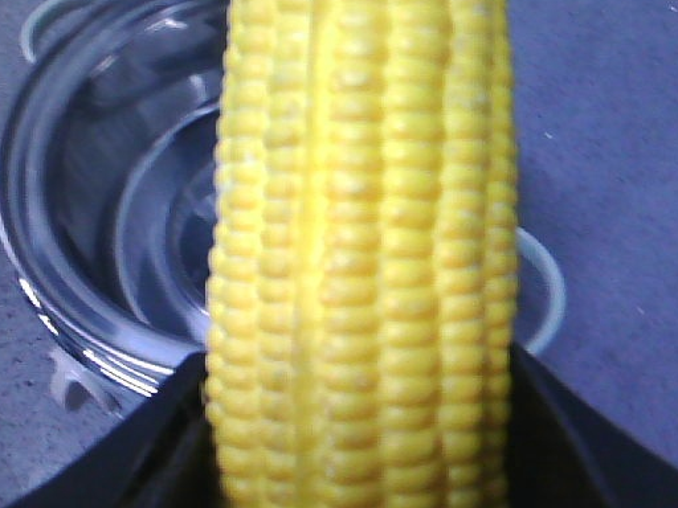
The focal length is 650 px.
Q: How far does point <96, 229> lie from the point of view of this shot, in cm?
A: 33.5
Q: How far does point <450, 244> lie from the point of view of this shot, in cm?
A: 8.9
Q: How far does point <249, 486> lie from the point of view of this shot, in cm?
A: 8.7
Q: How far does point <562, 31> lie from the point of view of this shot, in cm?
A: 51.1
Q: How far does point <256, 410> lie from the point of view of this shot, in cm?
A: 8.8
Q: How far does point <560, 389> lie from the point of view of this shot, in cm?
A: 9.1
